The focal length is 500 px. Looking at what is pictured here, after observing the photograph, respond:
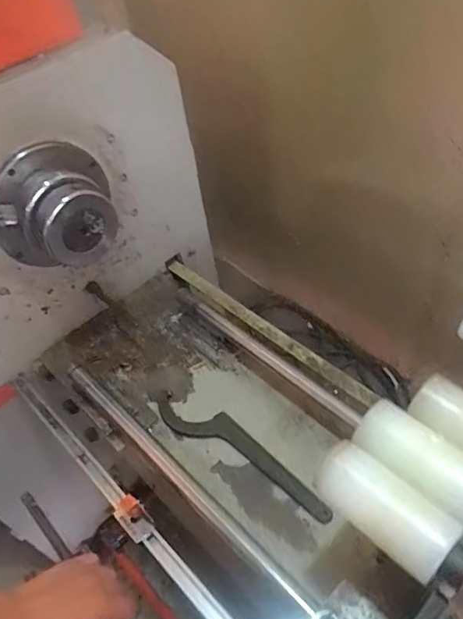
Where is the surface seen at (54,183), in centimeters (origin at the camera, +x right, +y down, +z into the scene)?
(-25.0, -17.6, 72.1)

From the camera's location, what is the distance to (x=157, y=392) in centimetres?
84.7

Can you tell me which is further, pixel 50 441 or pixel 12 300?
pixel 50 441

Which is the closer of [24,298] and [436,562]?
[436,562]

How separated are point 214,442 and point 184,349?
0.633ft

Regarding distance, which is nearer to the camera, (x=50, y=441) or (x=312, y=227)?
(x=50, y=441)

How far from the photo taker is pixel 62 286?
0.882 meters

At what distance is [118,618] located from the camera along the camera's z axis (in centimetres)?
49.4

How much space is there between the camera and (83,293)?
917 mm

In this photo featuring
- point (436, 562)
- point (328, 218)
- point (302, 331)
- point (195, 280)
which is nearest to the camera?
point (436, 562)

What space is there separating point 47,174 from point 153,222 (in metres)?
0.241

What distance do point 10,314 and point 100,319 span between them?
17.6 centimetres

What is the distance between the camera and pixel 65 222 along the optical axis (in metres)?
0.721

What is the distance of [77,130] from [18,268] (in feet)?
0.762

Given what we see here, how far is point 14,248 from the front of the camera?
2.533 feet

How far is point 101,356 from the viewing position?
888 mm

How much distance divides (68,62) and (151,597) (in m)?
1.184

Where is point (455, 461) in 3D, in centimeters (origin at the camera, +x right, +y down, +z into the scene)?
(20.0, 13.6, 43.6)

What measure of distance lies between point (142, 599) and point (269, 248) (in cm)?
107.5

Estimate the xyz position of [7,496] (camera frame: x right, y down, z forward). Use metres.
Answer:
(-0.460, 0.384, 1.017)

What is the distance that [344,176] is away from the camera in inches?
54.14

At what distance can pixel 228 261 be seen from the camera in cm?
170.4

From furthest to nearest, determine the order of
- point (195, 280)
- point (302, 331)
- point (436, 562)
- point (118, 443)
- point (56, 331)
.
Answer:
point (302, 331), point (195, 280), point (56, 331), point (118, 443), point (436, 562)
